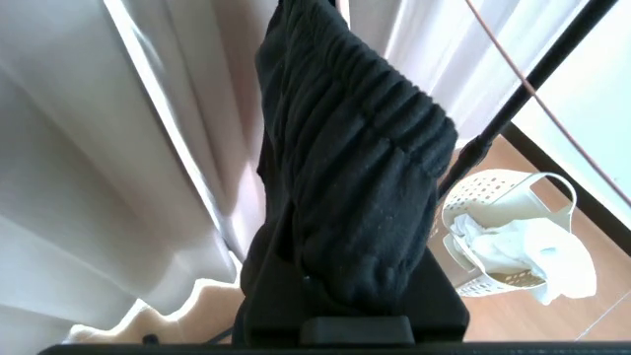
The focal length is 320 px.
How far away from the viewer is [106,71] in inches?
16.81

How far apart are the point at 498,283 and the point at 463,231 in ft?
1.308

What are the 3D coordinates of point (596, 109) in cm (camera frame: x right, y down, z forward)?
(110.3, -26.5, 124.3)

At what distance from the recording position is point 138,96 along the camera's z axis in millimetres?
477

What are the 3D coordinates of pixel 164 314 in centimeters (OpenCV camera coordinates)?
(-52.1, 47.4, 110.9)

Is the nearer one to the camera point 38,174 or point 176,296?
point 38,174

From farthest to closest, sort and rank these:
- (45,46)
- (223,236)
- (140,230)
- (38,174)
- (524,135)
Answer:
(524,135)
(223,236)
(140,230)
(38,174)
(45,46)

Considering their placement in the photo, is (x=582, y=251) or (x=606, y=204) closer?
(x=582, y=251)

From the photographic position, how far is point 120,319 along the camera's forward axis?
1.069m

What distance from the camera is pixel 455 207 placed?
1295 mm

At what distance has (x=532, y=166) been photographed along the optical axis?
153.5 centimetres

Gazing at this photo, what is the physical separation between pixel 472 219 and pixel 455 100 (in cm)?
55.3

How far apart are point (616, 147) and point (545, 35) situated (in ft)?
1.956

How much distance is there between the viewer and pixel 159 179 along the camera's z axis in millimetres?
638

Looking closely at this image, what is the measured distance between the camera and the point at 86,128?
18.78 inches

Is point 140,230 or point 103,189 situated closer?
point 103,189

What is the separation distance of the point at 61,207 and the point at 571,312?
5.232ft

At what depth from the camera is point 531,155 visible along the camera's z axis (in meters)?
1.529

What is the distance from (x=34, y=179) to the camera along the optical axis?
1.605 feet

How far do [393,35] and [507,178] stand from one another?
0.775 m

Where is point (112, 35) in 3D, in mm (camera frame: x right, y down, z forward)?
(-250, -177, 396)

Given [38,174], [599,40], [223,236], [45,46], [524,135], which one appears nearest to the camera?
[45,46]

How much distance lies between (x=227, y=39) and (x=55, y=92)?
0.240m
